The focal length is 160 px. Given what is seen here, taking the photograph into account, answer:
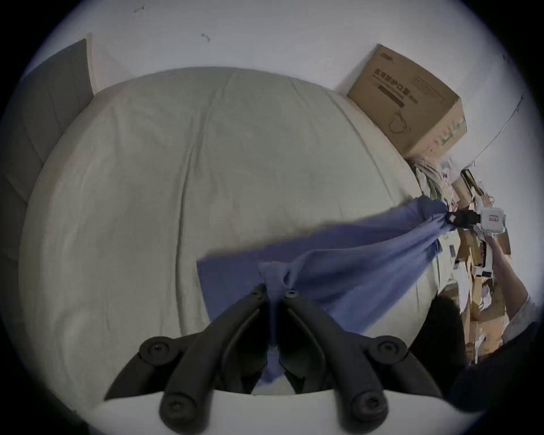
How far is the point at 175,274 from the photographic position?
0.532 feet

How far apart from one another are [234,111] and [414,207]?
0.596 meters

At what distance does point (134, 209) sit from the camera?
0.174 m

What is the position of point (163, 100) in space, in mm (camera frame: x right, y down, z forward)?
(-303, -327, 298)

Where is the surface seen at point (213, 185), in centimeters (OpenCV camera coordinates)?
(-8.8, -4.9, 22.6)

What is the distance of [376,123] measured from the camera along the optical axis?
718 millimetres

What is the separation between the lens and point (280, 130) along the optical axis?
0.337 meters

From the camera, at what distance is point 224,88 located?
39.1 cm

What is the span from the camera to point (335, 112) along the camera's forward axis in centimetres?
53.5

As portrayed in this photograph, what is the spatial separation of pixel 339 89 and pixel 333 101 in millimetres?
389

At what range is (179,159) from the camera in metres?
0.230

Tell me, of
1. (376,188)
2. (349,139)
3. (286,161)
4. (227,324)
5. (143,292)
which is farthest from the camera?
(349,139)

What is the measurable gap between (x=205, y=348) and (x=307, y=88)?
0.927 metres

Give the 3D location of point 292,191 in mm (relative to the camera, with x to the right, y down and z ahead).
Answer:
(34, -45, 264)

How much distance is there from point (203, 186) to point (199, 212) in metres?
0.043

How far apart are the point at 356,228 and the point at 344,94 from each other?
112.7 centimetres

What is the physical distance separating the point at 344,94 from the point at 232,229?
48.66 inches

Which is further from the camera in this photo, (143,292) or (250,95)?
(250,95)

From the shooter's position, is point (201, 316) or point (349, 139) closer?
point (201, 316)

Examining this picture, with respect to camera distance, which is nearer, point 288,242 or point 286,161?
point 288,242

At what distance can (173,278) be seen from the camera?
0.159 m

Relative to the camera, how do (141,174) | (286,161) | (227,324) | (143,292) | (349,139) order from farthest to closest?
(349,139) > (286,161) > (141,174) > (143,292) > (227,324)

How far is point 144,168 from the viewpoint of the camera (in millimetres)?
205
